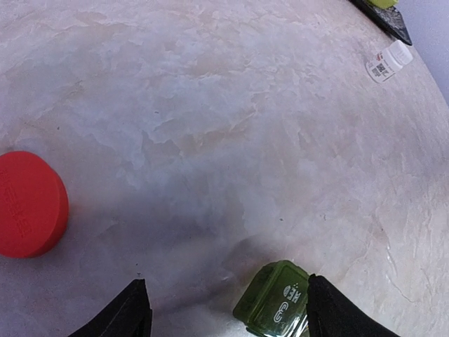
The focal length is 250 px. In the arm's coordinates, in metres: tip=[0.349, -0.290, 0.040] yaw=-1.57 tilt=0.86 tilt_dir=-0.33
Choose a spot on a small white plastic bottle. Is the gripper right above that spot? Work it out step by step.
Small white plastic bottle: at (395, 56)
Going straight down, the gripper lands at: (206, 283)
Error right in the picture: about 0.209 m
Error up in the picture: about 0.210 m
Picture right, in the arm's axes = (cos(yaw), sin(yaw)) = (cos(-1.57), sin(-1.57)) = (0.001, -1.000)
Picture up, in the arm's axes = (-sin(yaw), cos(yaw)) = (1.000, 0.001)
Move = error right * picture right + error up * picture up = 0.209 * (0.001, -1.000) + 0.210 * (1.000, 0.001) = (0.210, -0.209) m
New position = tip + move = (0.349, -0.290) + (0.210, -0.209) = (0.559, -0.499) m
Length of the move = sqrt(0.210^2 + (-0.209)^2) = 0.296 m
Lined up (within 0.02 m)? 0.296 >= 0.02, so no
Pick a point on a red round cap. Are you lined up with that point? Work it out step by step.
Red round cap: at (33, 194)
Going straight down, the gripper lands at: (206, 283)
Error right in the picture: about -0.089 m
Error up in the picture: about 0.037 m
Picture right, in the arm's axes = (cos(yaw), sin(yaw)) = (cos(-1.57), sin(-1.57)) = (0.001, -1.000)
Picture up, in the arm's axes = (-sin(yaw), cos(yaw)) = (1.000, 0.001)
Move = error right * picture right + error up * picture up = -0.089 * (0.001, -1.000) + 0.037 * (1.000, 0.001) = (0.037, 0.089) m
New position = tip + move = (0.349, -0.290) + (0.037, 0.089) = (0.386, -0.201) m
Length of the move = sqrt(0.037^2 + 0.089^2) = 0.096 m
Lined up (within 0.02 m)? 0.096 >= 0.02, so no
